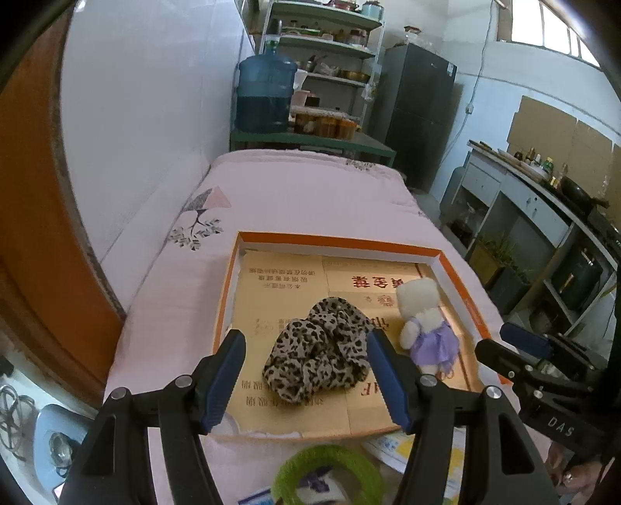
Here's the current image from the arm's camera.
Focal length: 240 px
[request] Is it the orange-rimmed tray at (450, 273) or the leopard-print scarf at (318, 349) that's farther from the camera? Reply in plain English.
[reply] I'd go with the orange-rimmed tray.
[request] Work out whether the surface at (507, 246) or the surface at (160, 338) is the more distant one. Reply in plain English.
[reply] The surface at (507, 246).
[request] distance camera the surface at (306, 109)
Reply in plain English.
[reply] 0.946 m.
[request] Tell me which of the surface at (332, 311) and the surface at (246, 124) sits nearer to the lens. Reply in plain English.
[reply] Pretty sure it's the surface at (332, 311).
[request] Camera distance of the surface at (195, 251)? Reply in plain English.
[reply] It's roughly 0.293 m from the lens.
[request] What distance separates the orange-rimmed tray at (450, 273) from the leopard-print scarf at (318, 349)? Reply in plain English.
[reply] I get 0.235 m.
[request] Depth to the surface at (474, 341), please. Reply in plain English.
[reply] Depth: 0.238 m.
